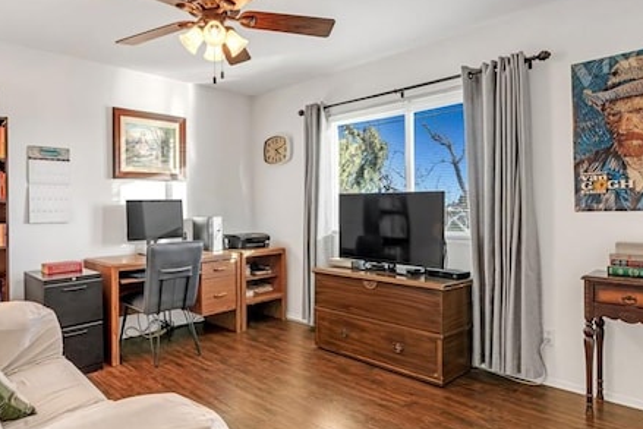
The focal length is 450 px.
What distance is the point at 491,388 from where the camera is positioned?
9.92 feet

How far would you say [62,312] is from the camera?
2.97 meters

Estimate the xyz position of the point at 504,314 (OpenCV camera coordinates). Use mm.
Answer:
(1210, 666, 3149)

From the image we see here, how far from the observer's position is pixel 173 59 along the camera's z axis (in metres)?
3.67

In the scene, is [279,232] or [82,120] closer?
[82,120]

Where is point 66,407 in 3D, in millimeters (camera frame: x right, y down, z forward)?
(-983, 744, 1630)

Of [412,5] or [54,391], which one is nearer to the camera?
[54,391]

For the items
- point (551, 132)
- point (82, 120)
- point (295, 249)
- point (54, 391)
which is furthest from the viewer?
point (295, 249)

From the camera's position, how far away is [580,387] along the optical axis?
3.00 m

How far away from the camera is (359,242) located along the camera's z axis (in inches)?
147

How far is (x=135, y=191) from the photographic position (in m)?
3.99

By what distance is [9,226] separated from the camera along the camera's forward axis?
311cm

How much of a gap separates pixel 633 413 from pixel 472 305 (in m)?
1.02

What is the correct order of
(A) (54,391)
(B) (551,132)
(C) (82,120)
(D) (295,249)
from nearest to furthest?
(A) (54,391)
(B) (551,132)
(C) (82,120)
(D) (295,249)

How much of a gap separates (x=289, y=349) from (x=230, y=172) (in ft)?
6.88

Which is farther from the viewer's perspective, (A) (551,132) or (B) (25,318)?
(A) (551,132)

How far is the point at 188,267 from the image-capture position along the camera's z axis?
11.0 ft

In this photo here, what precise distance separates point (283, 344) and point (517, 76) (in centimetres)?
270

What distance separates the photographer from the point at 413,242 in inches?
133

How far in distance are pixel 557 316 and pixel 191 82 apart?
12.3 feet

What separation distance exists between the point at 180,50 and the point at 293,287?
2530 millimetres

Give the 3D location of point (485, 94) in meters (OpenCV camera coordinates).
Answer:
(1.12, -0.83, 3.21)

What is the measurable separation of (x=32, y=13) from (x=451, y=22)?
2.81 metres
